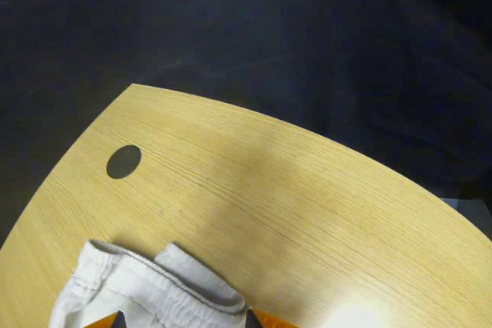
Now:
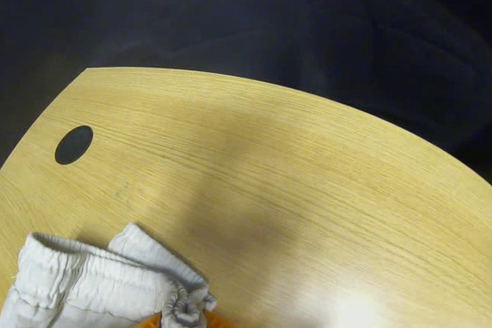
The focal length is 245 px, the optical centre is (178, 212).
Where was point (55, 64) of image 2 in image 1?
[102, 78]
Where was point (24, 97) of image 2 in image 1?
[72, 107]
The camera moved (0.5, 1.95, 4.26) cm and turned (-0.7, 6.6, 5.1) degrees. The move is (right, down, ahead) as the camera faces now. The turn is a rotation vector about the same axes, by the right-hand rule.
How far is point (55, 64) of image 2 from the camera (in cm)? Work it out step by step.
Match in image 1: (102, 78)
Lens distortion: too large to triangulate
Estimated depth ≈ 32.6 cm
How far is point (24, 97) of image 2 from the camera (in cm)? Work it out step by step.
Match in image 1: (72, 107)
Lens distortion: too large to triangulate
Estimated depth ≈ 32.4 cm
